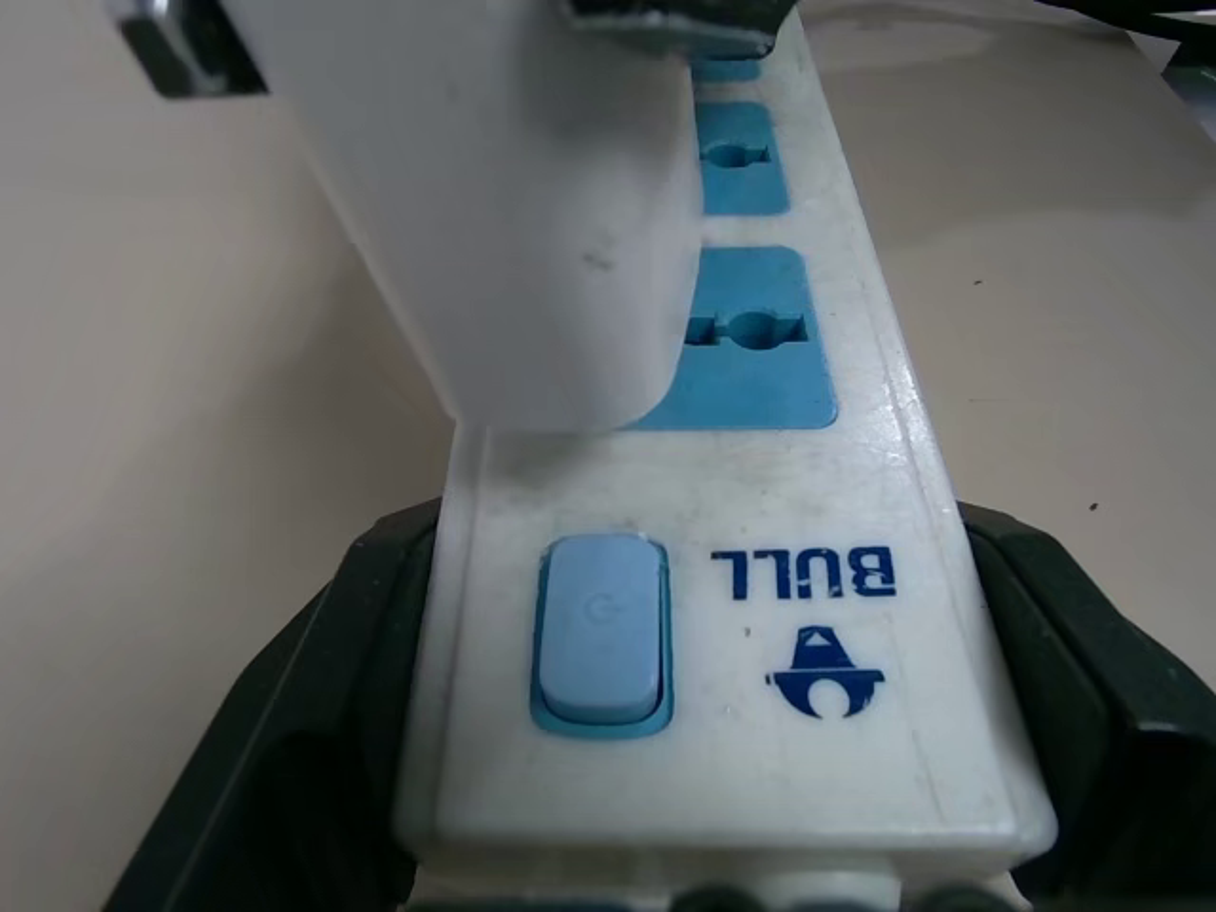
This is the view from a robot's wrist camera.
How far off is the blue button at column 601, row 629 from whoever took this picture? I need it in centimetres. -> Somewhere near 6.9 centimetres.
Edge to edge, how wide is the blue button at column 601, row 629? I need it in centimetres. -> Just about 1.1 centimetres.
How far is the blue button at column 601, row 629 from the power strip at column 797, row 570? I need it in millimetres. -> I'd say 21 millimetres.
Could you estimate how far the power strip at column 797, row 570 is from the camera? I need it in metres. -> Close to 0.074 metres.
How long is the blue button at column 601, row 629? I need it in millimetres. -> Somewhere around 18 millimetres.
